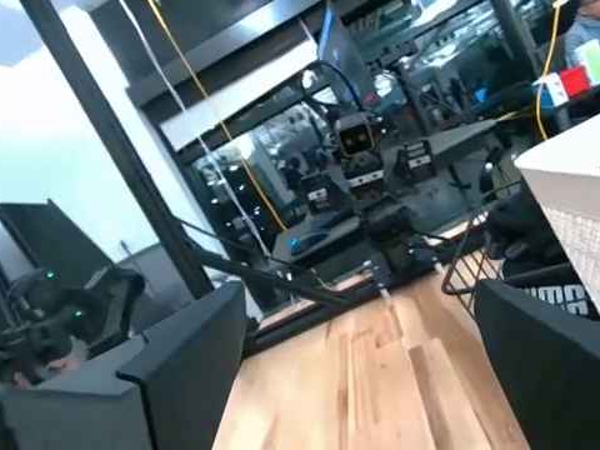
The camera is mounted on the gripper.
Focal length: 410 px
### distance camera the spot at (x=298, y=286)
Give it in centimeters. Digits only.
75.7

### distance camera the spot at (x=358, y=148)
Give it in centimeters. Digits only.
53.8

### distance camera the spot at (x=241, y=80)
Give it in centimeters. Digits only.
267.0

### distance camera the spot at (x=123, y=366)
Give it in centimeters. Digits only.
6.4

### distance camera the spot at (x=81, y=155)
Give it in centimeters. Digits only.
210.9

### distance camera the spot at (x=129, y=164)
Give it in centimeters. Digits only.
71.0

